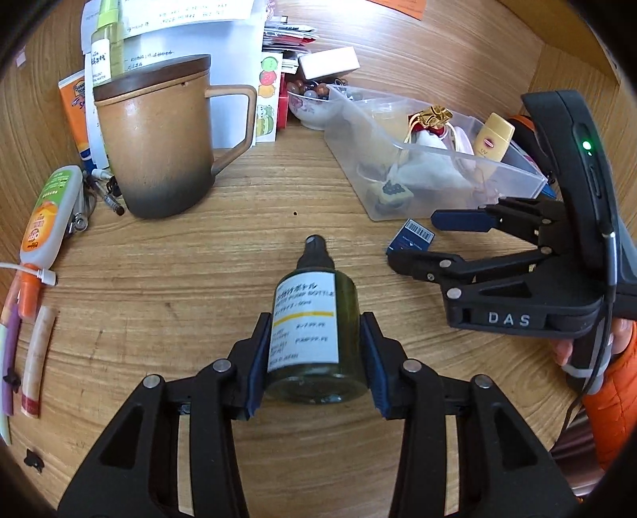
The range from the camera to pixel (180, 341) is 4.4 in.
distance from pixel (425, 389) to pixel (257, 426) is roughly 3.1 in
Of pixel (425, 389) and pixel (208, 127), the shallower in depth is pixel (425, 389).
The camera's distance to pixel (400, 61) is greater than its distance to pixel (257, 426) by 7.4 in.
A string stretched from pixel (172, 398) to pixel (400, 61) would measure 18.2 in.
The depth of pixel (172, 398) is 2.4 in.
The depth at pixel (413, 401) is 2.4 in.
